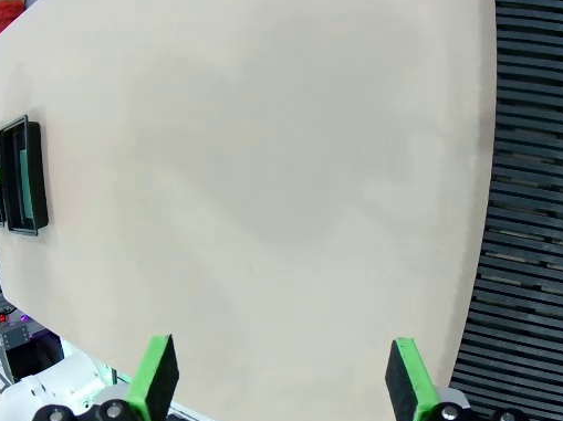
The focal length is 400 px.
Euclidean distance the long black ribbed rack at x=553, y=180 to the spot at pixel x=201, y=379 (cm): 40
estimated depth of the long black ribbed rack at x=553, y=180 (cm): 20
camera-nearest of the spot at pixel x=37, y=88 and the spot at pixel x=201, y=379: spot at pixel x=201, y=379
direct distance the spot at pixel x=37, y=88–the spot at pixel x=104, y=124 (cm): 22
the spot at pixel x=512, y=380 z-depth (cm): 22
